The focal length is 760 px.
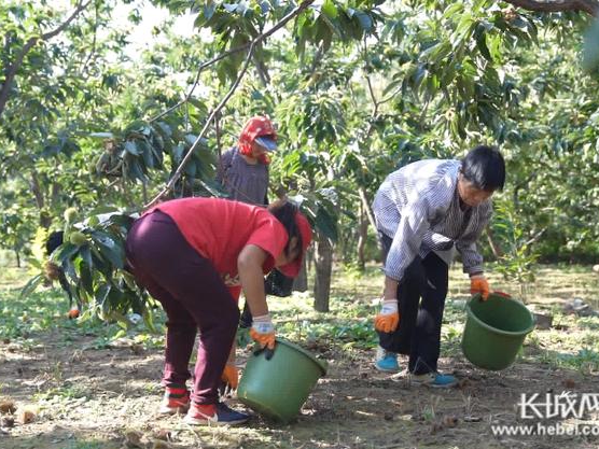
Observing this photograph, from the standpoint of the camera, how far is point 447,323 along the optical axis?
6010mm

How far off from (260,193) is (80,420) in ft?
5.79

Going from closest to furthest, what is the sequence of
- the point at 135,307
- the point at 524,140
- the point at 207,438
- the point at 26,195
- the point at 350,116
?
the point at 207,438
the point at 135,307
the point at 524,140
the point at 350,116
the point at 26,195

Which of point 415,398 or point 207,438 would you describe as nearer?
point 207,438

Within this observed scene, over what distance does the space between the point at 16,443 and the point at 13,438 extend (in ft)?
0.21

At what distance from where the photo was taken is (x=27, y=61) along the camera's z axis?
7426 millimetres

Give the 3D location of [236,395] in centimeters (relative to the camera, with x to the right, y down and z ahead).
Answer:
(-28, 77, 340)

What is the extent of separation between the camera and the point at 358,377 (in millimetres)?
4036

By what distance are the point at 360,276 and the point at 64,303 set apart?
17.9 feet

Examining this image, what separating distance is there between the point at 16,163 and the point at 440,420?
666 cm

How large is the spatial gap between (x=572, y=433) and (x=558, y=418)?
218 millimetres

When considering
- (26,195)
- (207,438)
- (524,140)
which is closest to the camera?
(207,438)

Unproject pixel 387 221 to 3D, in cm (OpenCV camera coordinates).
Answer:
(45, -2, 389)

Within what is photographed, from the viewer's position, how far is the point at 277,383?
3.00m

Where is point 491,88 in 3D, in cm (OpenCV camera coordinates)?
(114, -80, 448)

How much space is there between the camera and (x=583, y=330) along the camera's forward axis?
574cm

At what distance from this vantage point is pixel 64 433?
3.06m

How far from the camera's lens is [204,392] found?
3.07 metres

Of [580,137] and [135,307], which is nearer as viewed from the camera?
[135,307]

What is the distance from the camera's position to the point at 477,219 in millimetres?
3704

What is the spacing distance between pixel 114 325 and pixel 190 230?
11.8 ft

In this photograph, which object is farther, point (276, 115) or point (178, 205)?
point (276, 115)

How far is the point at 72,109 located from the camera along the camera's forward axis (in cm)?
1074
